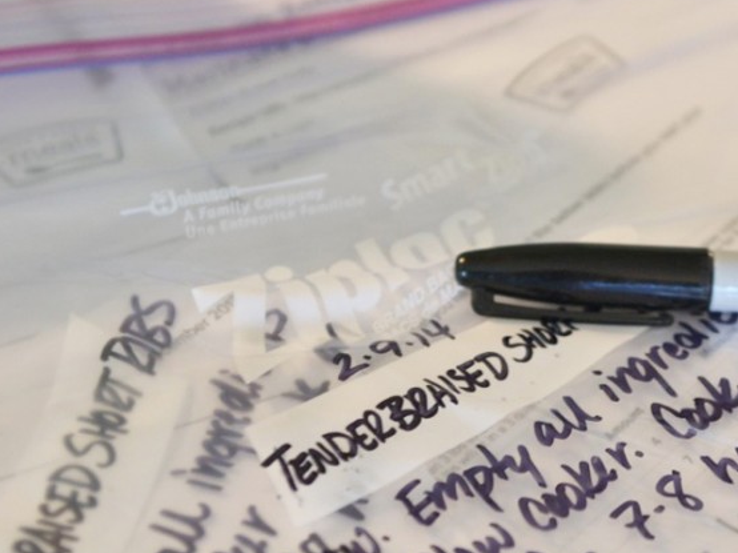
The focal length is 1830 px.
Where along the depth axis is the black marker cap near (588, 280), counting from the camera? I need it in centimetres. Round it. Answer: around 36 centimetres
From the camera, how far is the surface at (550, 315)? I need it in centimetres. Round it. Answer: around 37 centimetres
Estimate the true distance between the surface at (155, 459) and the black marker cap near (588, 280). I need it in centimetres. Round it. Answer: around 9 centimetres
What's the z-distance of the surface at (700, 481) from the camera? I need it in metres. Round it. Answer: around 0.34 metres
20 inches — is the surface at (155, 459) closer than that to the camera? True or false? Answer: true
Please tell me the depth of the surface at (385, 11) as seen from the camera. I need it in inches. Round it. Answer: around 17 inches
